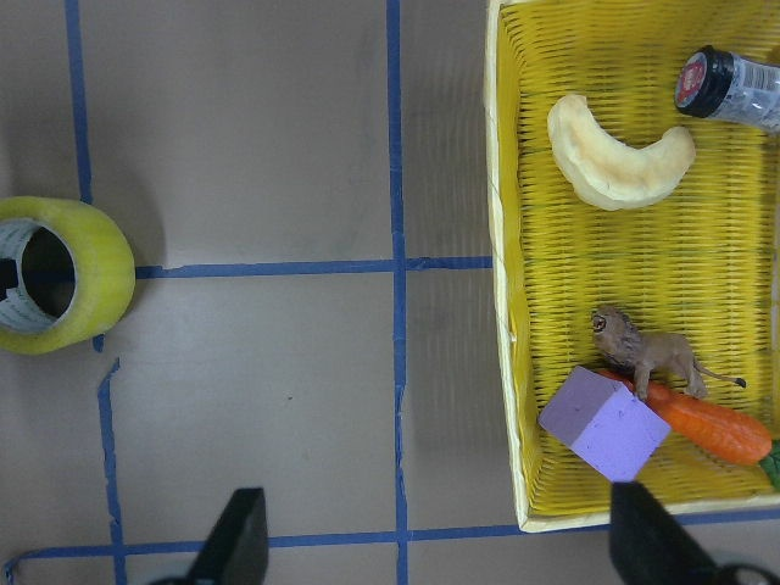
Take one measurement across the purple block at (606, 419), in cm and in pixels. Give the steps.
Physical size ≈ 5.8 cm
Edges: (579, 454), (629, 391)
Apparent size = √((629 − 579)² + (454 − 391)²) = 80 px
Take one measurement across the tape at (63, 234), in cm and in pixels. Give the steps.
Physical size ≈ 10.3 cm
Edges: (67, 200), (67, 345)
Apparent size = 345 − 200 = 145 px
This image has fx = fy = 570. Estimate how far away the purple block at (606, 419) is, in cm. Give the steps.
Distance = focal length × physical size ÷ apparent size = 570 × 5.8 ÷ 80 = 41.3 cm
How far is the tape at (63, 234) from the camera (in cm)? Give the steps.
Distance = focal length × physical size ÷ apparent size = 570 × 10.3 ÷ 145 = 40.5 cm
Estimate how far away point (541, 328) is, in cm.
46.0
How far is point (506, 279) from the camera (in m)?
0.394
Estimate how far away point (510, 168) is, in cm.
41.5
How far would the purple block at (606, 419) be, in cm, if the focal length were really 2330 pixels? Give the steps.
Distance = focal length × physical size ÷ apparent size = 2330 × 5.8 ÷ 80 = 168.9 cm
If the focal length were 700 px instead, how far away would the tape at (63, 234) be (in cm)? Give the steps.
Distance = focal length × physical size ÷ apparent size = 700 × 10.3 ÷ 145 = 49.7 cm
